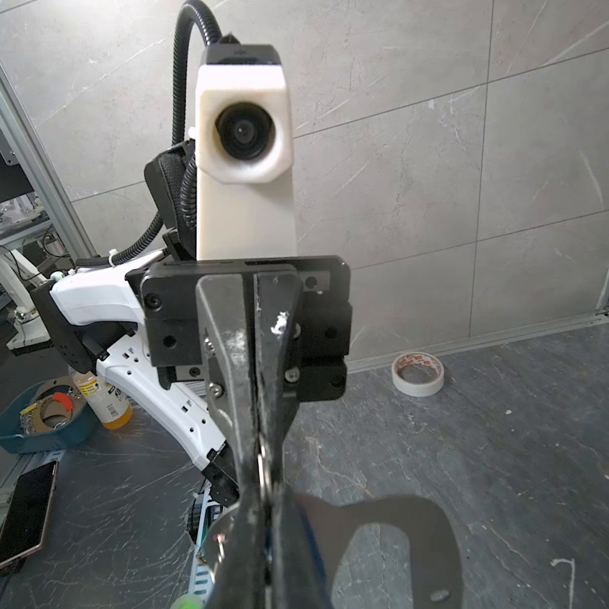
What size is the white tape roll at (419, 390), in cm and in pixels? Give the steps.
Actual size ≈ 9.1 cm
Edge pixels: (392, 374), (443, 374)
Size in pixels = 443 - 392 = 51 px
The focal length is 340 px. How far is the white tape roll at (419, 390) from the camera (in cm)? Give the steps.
Distance = focal length * actual size / size in pixels = 340 * 9.1 / 51 = 60.7 cm
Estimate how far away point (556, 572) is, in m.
0.385
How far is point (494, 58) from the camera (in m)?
0.527
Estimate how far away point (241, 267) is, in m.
0.154
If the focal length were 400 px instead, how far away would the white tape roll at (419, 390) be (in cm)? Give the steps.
Distance = focal length * actual size / size in pixels = 400 * 9.1 / 51 = 71.4 cm
